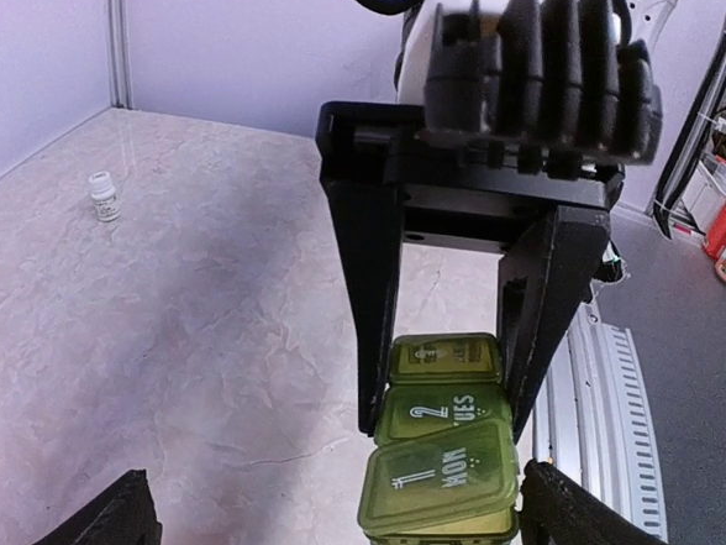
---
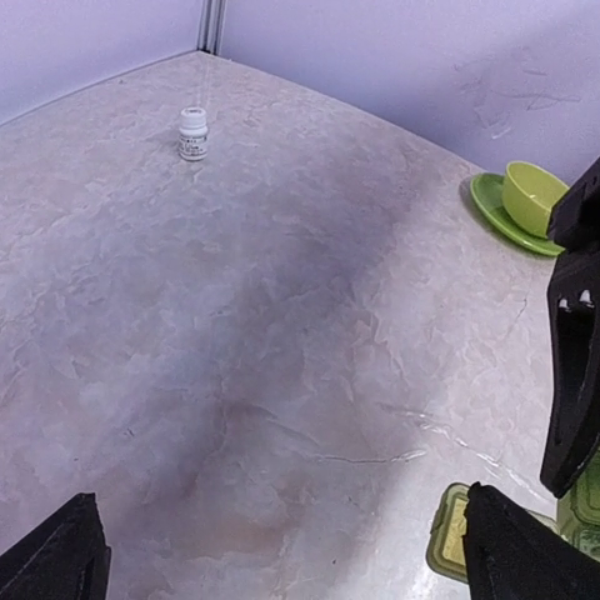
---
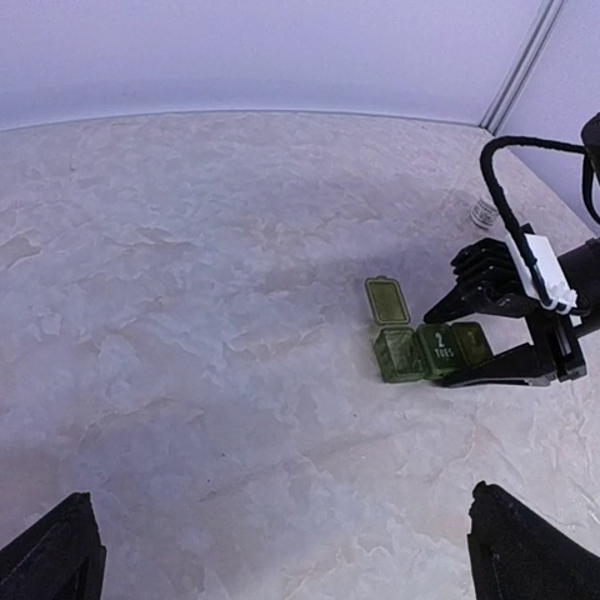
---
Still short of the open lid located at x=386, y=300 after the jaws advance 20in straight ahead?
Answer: no
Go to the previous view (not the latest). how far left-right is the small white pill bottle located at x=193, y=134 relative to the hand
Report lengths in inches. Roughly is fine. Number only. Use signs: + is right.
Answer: -3
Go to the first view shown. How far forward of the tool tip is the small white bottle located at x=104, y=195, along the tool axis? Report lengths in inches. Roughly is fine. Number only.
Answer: 14
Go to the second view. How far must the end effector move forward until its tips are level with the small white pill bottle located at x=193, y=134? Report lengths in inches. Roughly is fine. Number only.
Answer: 15
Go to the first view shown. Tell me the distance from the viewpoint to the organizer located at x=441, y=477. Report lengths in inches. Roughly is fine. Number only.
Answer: 4
